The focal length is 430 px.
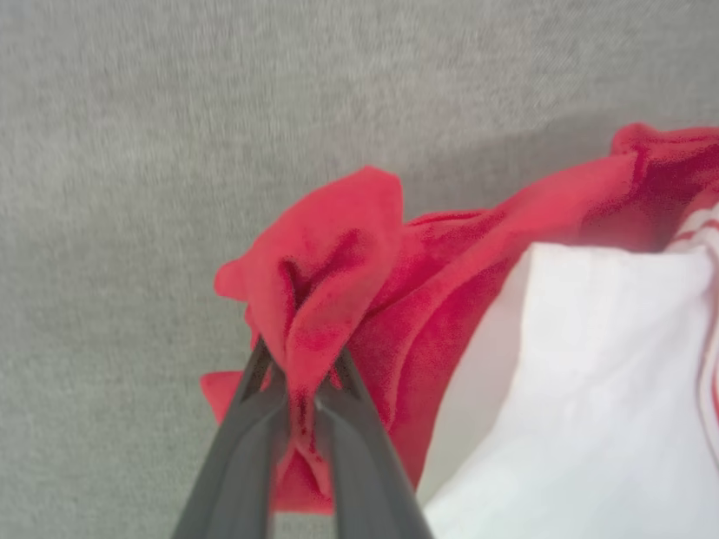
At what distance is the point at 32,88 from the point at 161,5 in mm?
63

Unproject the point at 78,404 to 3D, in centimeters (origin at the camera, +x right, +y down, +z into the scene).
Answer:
(-11.0, 5.3, 15.3)

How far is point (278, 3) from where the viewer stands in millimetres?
150

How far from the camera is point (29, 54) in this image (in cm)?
15.2

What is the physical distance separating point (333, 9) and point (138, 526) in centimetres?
21.1

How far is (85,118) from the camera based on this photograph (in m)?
0.15

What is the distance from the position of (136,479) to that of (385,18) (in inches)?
7.72

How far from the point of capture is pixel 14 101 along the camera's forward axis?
0.15m

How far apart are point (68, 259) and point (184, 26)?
3.94 inches

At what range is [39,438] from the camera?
155 mm

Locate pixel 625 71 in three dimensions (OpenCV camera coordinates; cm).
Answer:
(9.0, -6.7, 15.0)

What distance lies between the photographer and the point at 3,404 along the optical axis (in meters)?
0.15

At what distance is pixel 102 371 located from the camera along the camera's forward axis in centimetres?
15.2

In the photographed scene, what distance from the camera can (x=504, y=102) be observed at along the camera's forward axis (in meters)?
0.15

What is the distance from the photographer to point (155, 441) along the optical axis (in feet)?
0.50

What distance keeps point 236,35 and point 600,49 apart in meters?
0.13

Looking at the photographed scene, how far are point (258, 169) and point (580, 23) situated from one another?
0.12 m

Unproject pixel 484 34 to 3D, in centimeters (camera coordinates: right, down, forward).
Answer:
(4.3, -8.2, 15.0)
